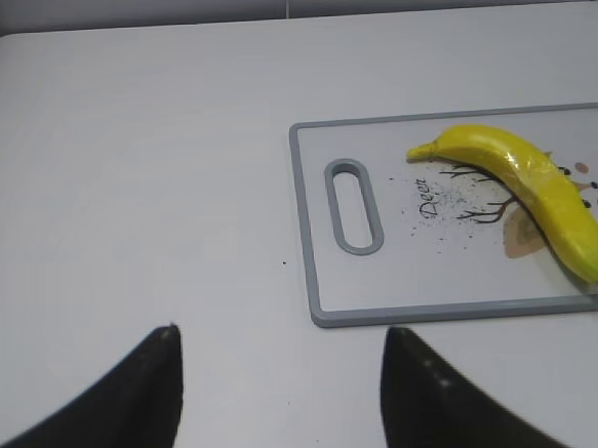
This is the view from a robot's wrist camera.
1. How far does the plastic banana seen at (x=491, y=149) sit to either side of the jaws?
right 182 mm
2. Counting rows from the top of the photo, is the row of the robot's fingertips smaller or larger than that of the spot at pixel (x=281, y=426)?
smaller
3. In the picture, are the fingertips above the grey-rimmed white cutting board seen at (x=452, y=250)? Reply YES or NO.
NO
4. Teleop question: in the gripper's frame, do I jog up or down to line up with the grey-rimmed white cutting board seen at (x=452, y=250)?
down
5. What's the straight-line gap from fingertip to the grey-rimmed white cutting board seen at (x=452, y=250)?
about 312 mm
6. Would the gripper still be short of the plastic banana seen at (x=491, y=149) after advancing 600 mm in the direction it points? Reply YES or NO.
NO
